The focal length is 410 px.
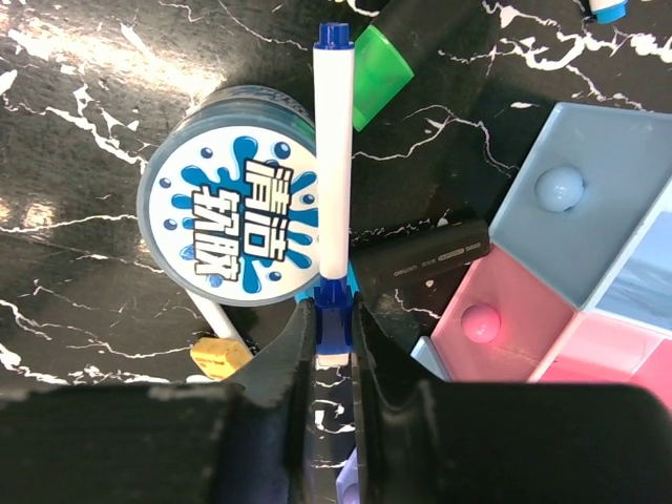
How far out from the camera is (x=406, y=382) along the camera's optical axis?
78 millimetres

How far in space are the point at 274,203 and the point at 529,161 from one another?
14.2 centimetres

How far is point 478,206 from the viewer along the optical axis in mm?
216

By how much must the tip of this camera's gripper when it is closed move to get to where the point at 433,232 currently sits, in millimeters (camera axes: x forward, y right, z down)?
(64, 50, -32)

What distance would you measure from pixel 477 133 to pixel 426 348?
12.4 cm

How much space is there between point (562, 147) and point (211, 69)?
15.8 centimetres

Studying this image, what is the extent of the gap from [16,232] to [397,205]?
18.1 centimetres

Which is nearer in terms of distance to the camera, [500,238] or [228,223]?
[228,223]

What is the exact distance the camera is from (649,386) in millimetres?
281

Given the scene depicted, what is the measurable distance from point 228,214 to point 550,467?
111 mm

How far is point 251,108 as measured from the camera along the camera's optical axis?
12.2cm

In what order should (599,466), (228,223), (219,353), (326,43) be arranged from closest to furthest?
(599,466), (326,43), (228,223), (219,353)

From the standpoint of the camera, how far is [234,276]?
136mm

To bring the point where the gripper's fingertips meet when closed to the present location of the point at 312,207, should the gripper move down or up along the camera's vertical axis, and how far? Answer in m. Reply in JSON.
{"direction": "up", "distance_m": 0.035}

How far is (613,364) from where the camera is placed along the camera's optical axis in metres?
0.285

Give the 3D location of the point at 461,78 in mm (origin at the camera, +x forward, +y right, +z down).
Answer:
(184, 54, -80)

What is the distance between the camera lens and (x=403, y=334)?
0.824ft

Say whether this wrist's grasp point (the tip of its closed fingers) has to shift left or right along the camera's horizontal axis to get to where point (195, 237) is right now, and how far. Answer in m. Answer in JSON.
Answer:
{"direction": "left", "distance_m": 0.043}

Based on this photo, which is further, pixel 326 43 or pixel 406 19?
pixel 406 19

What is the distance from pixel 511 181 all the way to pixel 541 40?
0.213 ft

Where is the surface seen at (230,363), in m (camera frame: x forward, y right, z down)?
(0.206, -0.055, 0.054)

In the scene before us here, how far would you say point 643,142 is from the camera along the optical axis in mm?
149

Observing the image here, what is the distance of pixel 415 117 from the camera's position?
189 millimetres

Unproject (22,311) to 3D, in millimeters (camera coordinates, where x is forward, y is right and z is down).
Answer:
(207, -162, 28)

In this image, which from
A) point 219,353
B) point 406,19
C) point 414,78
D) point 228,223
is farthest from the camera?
point 219,353

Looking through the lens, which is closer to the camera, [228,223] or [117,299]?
[228,223]

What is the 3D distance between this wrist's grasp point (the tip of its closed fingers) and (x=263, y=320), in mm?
93
